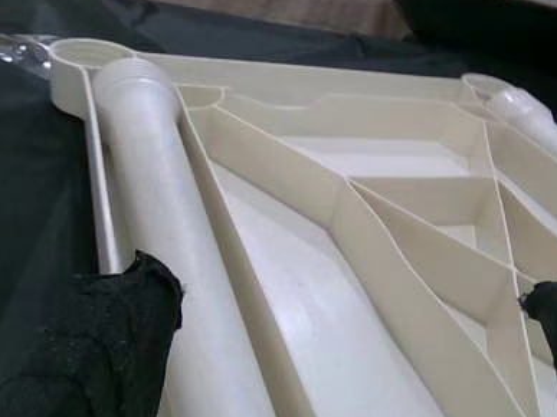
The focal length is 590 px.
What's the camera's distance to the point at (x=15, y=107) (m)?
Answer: Around 0.372m
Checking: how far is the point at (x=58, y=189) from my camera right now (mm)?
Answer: Around 301mm
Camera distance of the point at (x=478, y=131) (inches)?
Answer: Around 16.5in
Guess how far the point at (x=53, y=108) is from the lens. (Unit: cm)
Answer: Around 37.7cm
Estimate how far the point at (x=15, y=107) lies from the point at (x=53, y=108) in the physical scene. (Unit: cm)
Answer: Around 2.2cm
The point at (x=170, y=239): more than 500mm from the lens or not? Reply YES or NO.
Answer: NO
